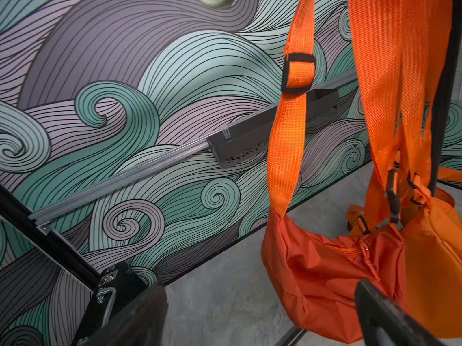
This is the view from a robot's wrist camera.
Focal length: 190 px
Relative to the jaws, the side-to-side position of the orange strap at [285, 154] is 28 millimeters to the right.
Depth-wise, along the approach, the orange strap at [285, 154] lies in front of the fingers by 140 millimeters.
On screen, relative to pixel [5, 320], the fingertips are higher.
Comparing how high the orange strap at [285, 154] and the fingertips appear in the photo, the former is higher.
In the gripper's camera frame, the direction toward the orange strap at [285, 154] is up.
